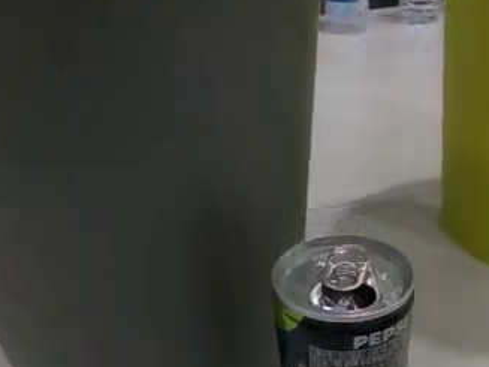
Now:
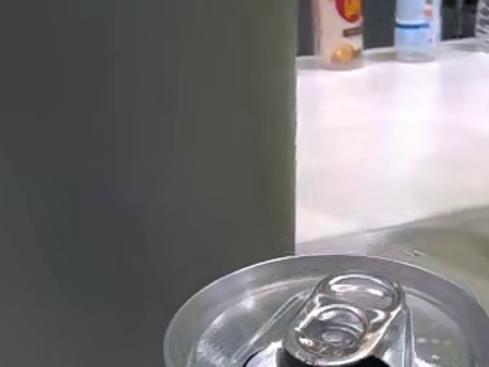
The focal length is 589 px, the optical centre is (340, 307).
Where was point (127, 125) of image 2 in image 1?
[227, 162]
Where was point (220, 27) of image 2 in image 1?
[283, 92]
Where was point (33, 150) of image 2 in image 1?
[170, 183]
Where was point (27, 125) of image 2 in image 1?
[170, 167]
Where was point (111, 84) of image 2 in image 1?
[221, 137]
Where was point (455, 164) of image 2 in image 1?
[396, 140]
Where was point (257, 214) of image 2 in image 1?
[293, 211]
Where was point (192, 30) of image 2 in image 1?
[268, 97]
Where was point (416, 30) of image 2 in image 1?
[346, 4]
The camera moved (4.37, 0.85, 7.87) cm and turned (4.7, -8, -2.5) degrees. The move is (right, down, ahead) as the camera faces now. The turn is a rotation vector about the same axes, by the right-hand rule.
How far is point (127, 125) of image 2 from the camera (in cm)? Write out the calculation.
Same point in image 1: (227, 162)
Lens distortion: small
Corrected for the turn = (227, 162) rotated by (-4.7, 8, 2.5) degrees = (317, 211)
Disparity in x = 317 − 127 = 190 px
Pixels from centre = 317 − 340 = -23 px
Depth = (focal length × move right − pixels from centre × move ahead) ÷ disparity = (589 × 4.37 − (-23) × 7.87) ÷ 190 = (2573.93 − (-181.01)) ÷ 190 = 2754.94 ÷ 190 = 14.5 cm
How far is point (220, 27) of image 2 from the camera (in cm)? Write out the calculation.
Same point in image 1: (283, 92)
Lens distortion: small
Corrected for the turn = (283, 92) rotated by (-4.7, 8, 2.5) degrees = (374, 145)
Disparity in x = 374 − 220 = 154 px
Pixels from centre = 374 − 340 = 34 px
Depth = (focal length × move right − pixels from centre × move ahead) ÷ disparity = (589 × 4.37 − 34 × 7.87) ÷ 154 = (2573.93 − 267.58) ÷ 154 = 2306.35 ÷ 154 = 15.0 cm
